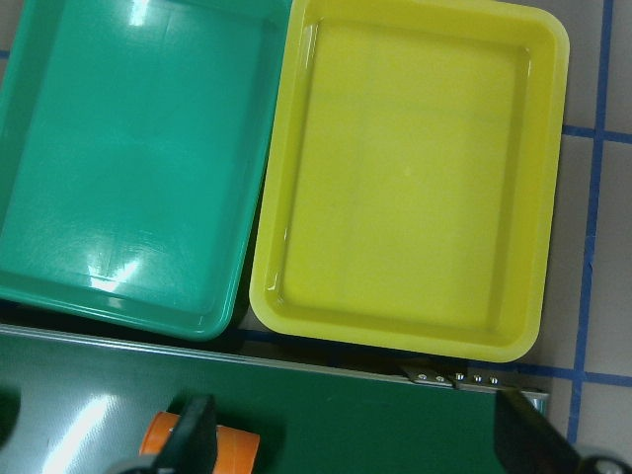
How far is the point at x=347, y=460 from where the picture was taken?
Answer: 36.3 cm
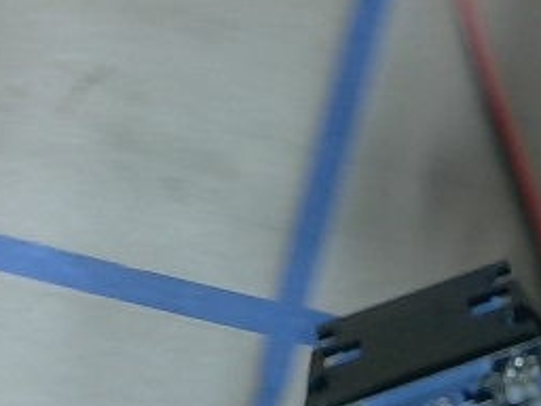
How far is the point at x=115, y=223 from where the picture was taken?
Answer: 27.8 cm
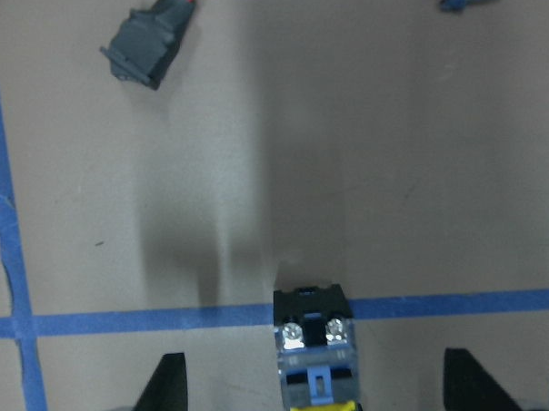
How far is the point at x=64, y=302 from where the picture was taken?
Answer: 18.6 cm
